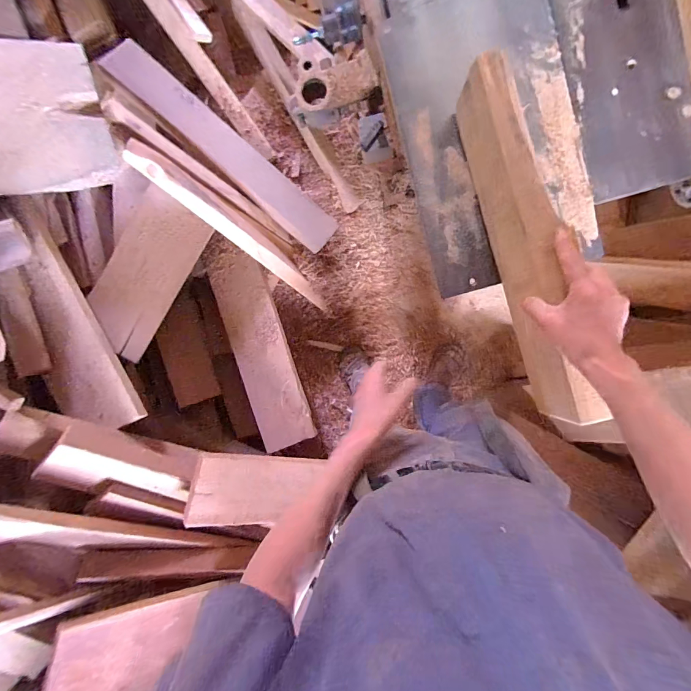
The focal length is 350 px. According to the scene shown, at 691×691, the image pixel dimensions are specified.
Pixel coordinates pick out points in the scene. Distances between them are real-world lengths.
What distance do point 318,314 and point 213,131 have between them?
0.649m

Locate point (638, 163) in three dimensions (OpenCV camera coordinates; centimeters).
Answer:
(45.6, -28.3, 55.2)

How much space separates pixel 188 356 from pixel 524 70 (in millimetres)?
1130

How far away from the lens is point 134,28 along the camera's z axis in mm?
1118

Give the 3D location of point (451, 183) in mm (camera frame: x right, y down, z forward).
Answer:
(175, -268, 587)

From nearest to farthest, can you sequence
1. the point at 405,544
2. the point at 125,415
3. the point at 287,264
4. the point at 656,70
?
1. the point at 405,544
2. the point at 656,70
3. the point at 125,415
4. the point at 287,264

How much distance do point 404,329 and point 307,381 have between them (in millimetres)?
412

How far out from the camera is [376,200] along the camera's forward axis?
1.098 m

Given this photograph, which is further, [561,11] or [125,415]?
[125,415]

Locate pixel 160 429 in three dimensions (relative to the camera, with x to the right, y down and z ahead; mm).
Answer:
(-596, 269, 1141)

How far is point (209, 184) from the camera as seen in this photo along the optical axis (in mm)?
1020

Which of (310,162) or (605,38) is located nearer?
(605,38)

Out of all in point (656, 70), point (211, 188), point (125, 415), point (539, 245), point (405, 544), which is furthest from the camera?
point (211, 188)

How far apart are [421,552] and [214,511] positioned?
76.1 centimetres

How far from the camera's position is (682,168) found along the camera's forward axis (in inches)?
22.24

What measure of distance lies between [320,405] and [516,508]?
1.024 metres

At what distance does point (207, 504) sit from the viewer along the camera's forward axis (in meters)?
0.902

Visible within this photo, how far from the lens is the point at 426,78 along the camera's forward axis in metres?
0.565

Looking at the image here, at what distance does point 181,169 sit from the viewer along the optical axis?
3.136ft

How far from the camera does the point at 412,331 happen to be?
1.313 metres

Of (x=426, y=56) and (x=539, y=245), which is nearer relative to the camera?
(x=539, y=245)

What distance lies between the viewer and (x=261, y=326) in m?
1.157

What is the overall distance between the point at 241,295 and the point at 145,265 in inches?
11.11
